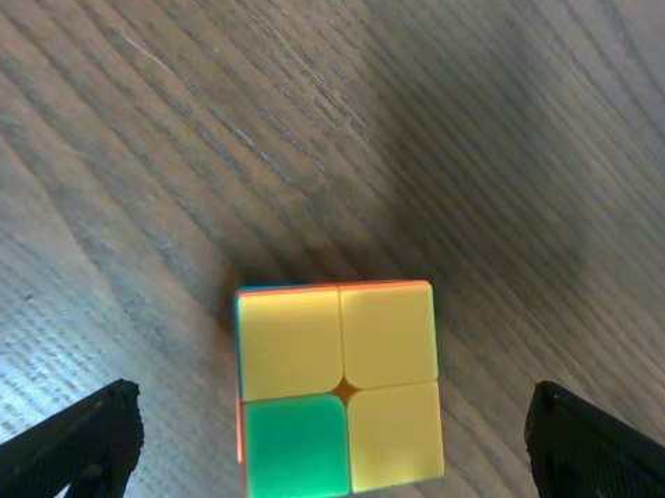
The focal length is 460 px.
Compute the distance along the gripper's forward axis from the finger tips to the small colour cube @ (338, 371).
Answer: 14 millimetres.
